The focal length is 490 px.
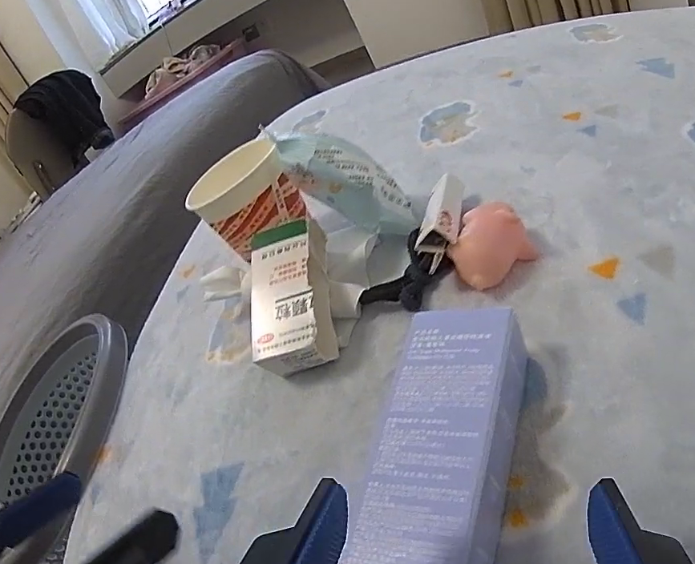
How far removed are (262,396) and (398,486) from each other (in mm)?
131

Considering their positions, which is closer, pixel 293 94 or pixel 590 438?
pixel 590 438

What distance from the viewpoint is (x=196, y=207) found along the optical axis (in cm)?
30.0

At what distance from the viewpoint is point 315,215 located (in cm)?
38.4

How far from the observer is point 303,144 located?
256 mm

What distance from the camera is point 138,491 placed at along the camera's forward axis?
0.875 ft

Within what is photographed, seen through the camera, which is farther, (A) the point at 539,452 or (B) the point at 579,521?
(A) the point at 539,452

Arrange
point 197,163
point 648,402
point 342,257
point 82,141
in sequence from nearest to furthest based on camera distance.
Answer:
point 648,402 < point 342,257 < point 197,163 < point 82,141

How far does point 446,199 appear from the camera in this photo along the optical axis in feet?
0.864

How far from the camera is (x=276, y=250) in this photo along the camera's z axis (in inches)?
10.70

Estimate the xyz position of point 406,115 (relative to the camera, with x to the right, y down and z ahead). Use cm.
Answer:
(5.0, -16.1, 45.6)

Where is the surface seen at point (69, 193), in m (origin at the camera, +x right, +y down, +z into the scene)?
(-0.839, -0.297, 1.291)

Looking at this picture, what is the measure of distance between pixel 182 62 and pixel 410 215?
2422 millimetres

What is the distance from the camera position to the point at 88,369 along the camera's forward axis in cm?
49.7

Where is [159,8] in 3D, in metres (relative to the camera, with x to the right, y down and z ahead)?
(-1.247, -1.710, 2.559)

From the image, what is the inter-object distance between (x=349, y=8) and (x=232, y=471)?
201.8 centimetres

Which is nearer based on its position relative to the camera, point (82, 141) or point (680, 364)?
point (680, 364)

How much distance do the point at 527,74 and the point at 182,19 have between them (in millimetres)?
2303

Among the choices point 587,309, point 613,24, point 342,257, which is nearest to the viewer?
point 587,309

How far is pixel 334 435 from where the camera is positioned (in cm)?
22.2

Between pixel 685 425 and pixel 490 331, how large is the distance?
0.274 ft

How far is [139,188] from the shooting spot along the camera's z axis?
764mm

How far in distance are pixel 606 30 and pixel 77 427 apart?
2.053ft
